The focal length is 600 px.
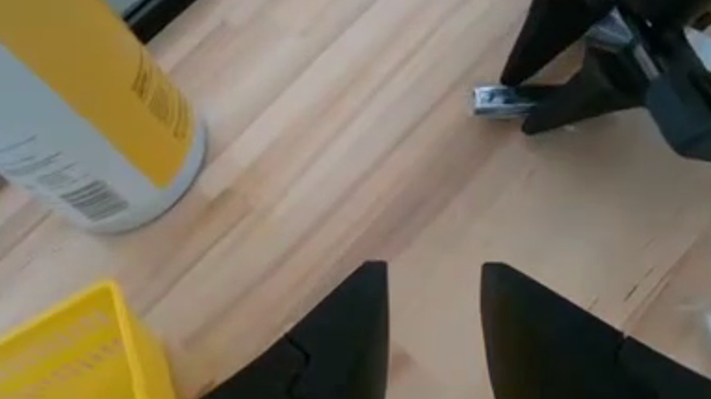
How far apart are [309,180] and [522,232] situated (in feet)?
0.421

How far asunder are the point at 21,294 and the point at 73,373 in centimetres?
8.5

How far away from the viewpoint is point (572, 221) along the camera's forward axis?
307 mm

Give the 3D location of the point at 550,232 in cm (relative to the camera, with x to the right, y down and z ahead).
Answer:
(10.1, 1.7, 30.8)

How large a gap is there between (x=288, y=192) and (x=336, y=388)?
30.2 cm

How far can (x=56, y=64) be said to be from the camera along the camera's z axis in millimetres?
276

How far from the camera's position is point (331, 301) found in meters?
0.089

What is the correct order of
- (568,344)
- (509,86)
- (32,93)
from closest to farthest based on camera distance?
(568,344) < (32,93) < (509,86)

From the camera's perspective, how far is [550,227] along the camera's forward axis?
1.015 ft

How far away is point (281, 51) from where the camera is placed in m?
0.419

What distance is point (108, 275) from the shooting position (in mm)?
366

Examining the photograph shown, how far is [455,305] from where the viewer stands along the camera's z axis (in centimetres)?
30.3

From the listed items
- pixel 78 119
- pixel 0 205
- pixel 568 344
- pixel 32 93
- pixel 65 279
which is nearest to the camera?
pixel 568 344

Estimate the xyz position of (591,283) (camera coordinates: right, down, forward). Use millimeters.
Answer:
(116, 41, 291)

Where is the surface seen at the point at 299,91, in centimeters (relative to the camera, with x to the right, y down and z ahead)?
(-3.6, -7.1, 39.7)

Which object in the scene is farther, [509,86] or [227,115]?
[227,115]

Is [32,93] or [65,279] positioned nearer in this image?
[32,93]

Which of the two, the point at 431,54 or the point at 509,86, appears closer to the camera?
the point at 509,86

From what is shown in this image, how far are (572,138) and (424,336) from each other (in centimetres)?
13.8

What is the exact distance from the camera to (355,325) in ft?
0.259

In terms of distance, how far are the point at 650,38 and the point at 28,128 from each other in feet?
0.945

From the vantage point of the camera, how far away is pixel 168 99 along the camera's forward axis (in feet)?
1.157

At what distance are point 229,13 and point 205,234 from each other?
0.184m
